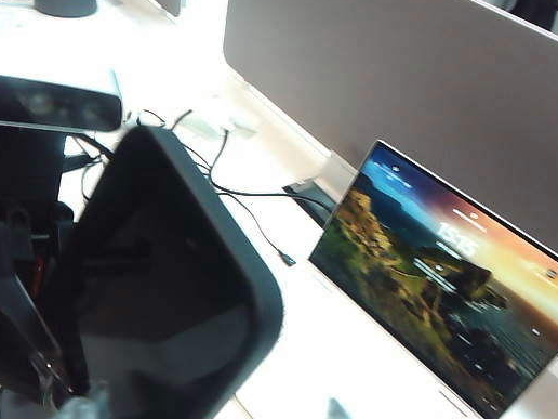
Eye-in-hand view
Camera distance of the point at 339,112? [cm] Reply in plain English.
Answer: Relative to the camera, the point at 339,112 sits at a depth of 86.2 centimetres.
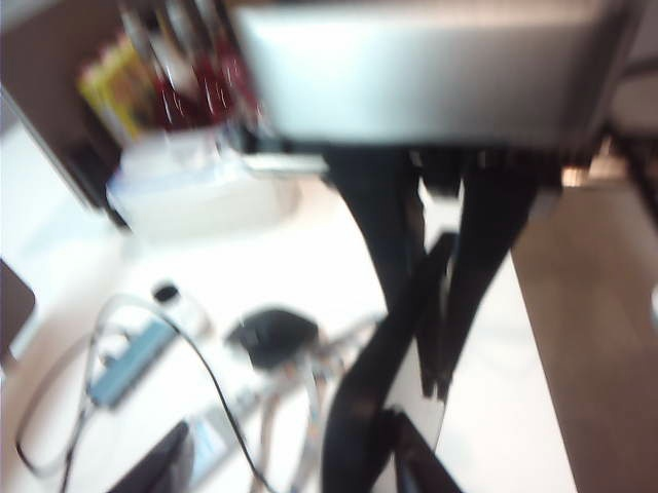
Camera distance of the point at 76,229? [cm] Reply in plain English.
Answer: Relative to the camera, the point at 76,229 sits at a depth of 93.1 centimetres.
